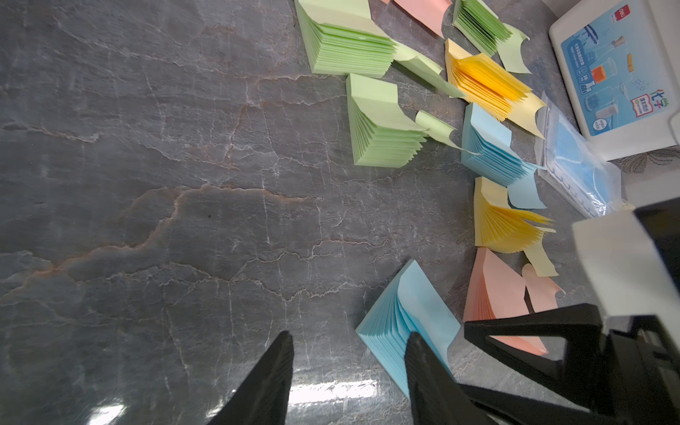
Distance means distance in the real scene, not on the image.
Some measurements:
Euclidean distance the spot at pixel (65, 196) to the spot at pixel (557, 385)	314 mm
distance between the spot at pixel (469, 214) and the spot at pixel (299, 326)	210 mm
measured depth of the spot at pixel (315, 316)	167 mm
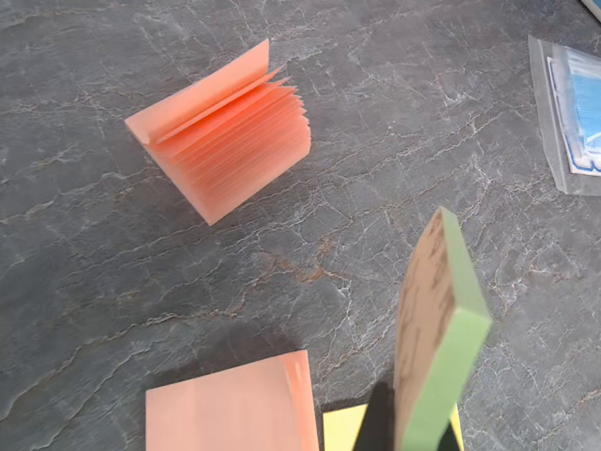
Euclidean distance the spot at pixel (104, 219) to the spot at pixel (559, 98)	363 mm
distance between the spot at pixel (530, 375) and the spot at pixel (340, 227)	158 mm
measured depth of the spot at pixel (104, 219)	251 mm
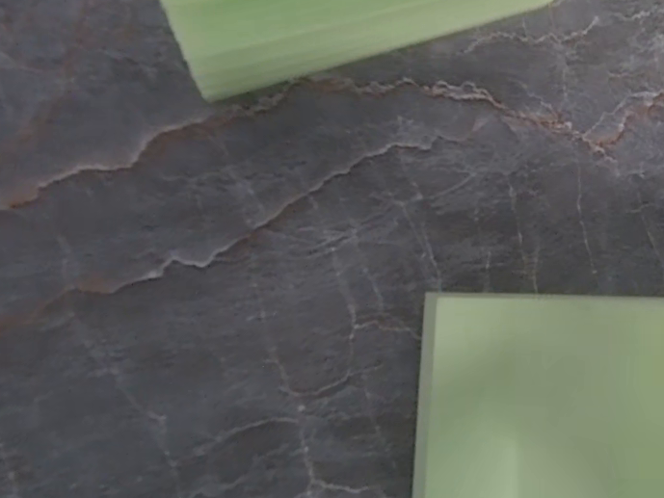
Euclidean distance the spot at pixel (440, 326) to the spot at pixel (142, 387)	55 mm
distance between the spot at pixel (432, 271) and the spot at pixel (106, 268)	60 mm
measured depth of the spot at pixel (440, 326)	133 mm
